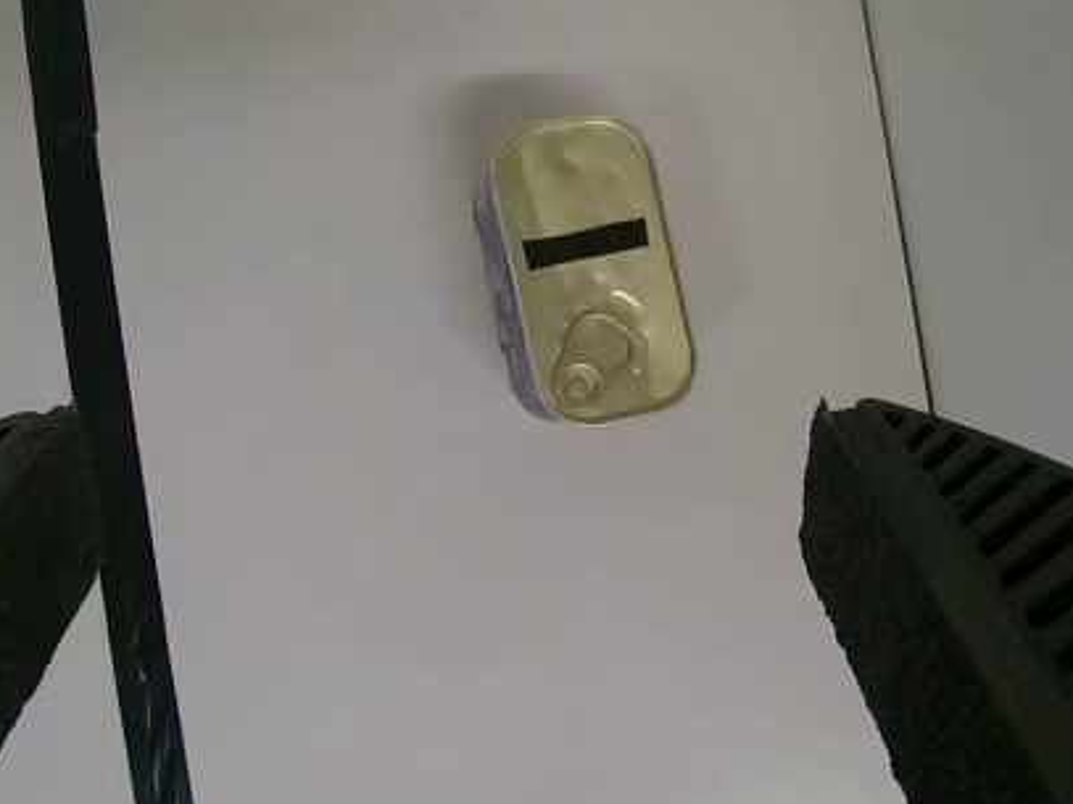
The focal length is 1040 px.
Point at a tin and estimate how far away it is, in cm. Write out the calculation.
Location: (594, 275)
Edges: (552, 122), (611, 419)
Size in pixels = sqrt((611 - 552)^2 + (419 - 122)^2) = 303 px
Actual size: about 9.9 cm
Distance from the camera = focal length * actual size / size in pixels = 1040 * 9.9 / 303 = 34.0 cm
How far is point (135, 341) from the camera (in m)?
0.349
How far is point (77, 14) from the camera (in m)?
0.352
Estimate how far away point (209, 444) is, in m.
0.352
